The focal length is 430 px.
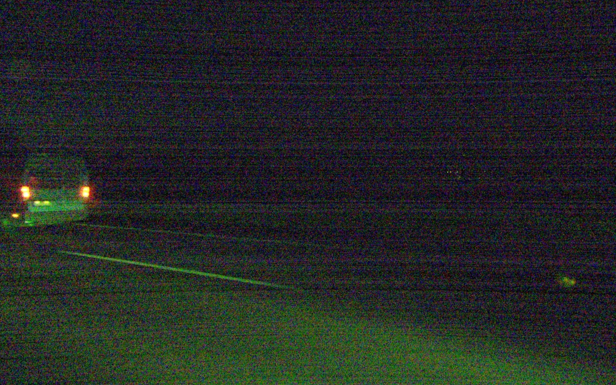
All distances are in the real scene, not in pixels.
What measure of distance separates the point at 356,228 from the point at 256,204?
479cm

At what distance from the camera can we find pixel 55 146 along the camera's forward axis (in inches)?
561

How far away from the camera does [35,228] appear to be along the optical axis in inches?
543

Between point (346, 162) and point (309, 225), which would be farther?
point (346, 162)

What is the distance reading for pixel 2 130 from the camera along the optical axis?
146 ft

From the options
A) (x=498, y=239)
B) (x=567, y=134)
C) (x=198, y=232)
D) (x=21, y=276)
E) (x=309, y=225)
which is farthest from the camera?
(x=567, y=134)

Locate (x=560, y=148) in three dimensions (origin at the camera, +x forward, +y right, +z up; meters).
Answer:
(21.65, 13.40, 2.24)

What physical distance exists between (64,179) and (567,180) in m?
22.2

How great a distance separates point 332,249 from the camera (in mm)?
10043

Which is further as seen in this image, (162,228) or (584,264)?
(162,228)

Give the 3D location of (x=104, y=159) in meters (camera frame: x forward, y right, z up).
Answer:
(14.60, -6.68, 1.04)

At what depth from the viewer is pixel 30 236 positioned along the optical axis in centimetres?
1303

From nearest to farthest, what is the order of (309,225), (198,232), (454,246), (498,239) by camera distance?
(454,246) → (498,239) → (198,232) → (309,225)

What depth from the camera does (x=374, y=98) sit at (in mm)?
41623

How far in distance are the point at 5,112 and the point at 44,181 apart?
36.9 meters

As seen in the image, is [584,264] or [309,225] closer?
[584,264]

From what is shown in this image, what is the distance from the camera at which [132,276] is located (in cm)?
741

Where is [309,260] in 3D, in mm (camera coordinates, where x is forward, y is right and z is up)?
(8624, 44, -1311)

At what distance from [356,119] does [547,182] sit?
2258 cm

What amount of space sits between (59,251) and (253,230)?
564 centimetres

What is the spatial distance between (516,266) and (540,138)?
19393 mm

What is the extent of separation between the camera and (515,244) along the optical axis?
419 inches

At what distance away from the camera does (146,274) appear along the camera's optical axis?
745cm
